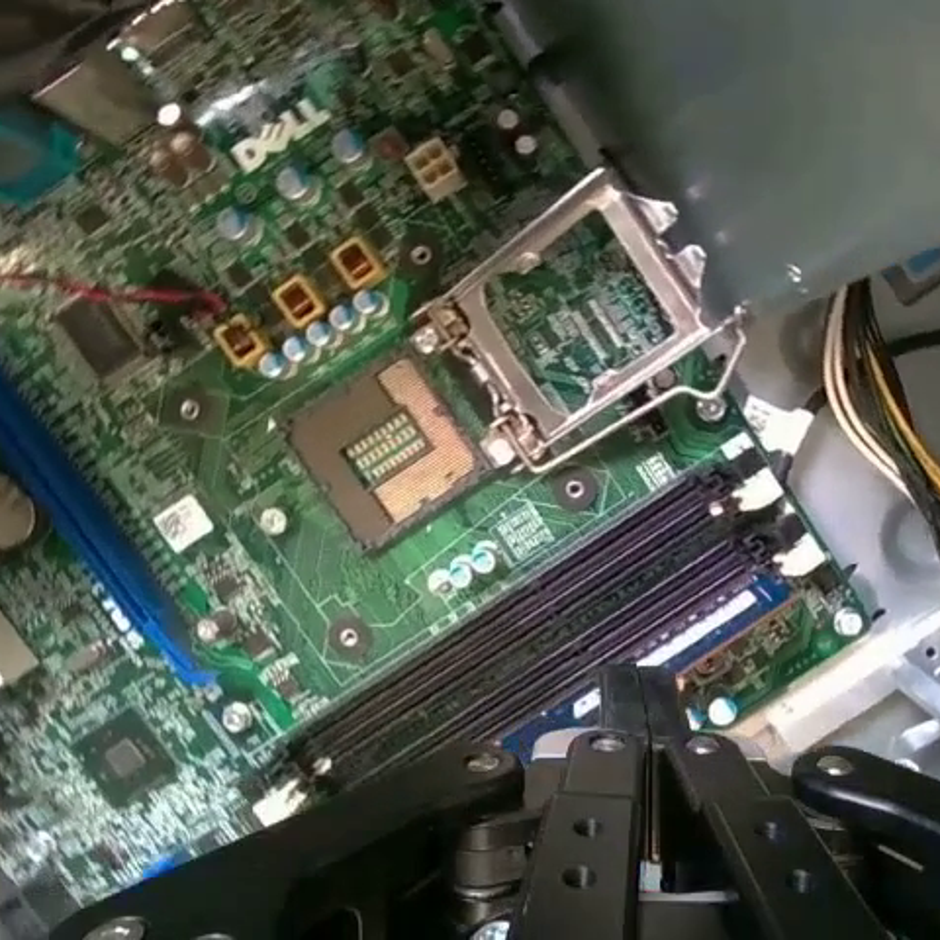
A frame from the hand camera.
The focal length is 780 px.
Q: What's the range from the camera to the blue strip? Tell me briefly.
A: Looks like 7 in.
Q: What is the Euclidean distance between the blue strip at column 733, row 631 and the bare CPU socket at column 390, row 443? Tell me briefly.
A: ~4 in
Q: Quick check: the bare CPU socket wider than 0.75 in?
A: Yes.
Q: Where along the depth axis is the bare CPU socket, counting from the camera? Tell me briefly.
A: Around 8 in.
